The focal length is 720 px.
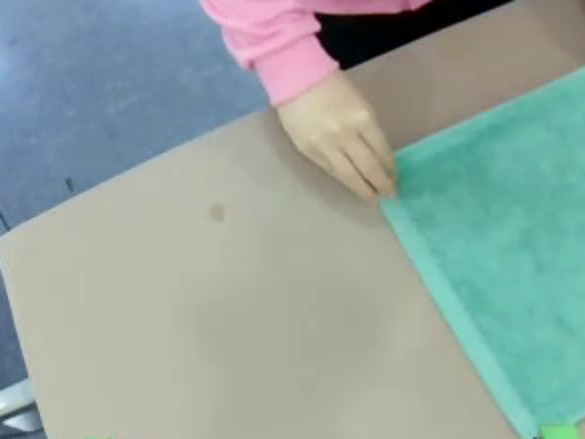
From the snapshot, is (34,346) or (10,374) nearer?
(34,346)

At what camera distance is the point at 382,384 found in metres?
0.674

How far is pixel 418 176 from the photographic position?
2.502 ft

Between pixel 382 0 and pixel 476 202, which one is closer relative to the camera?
pixel 476 202

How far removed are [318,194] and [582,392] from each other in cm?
34.0

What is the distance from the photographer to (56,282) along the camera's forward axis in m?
0.778

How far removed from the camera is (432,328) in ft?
2.265

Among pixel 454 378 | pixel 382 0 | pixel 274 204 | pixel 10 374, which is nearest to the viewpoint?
pixel 454 378

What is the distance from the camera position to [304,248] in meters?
0.748

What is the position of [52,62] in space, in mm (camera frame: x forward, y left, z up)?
(2116, 737, 484)

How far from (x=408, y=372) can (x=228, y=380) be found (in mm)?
176

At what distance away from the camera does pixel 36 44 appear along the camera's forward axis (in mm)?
2164

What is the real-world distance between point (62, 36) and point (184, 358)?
171.9 cm

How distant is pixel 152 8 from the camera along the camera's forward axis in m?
2.142

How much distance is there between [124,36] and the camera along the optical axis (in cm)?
210.9

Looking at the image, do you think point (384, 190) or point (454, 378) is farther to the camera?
point (384, 190)

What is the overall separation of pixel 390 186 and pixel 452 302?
13.1 cm

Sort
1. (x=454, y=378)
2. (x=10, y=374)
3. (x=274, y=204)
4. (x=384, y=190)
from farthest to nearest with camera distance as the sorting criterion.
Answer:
(x=10, y=374)
(x=274, y=204)
(x=384, y=190)
(x=454, y=378)

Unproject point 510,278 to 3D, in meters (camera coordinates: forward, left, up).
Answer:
(0.698, -0.216, -0.058)

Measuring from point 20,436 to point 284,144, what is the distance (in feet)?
4.000

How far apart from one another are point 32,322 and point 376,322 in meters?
0.374

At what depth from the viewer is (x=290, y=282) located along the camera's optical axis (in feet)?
2.409

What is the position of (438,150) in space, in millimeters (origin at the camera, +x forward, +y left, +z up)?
(771, -157, 75)
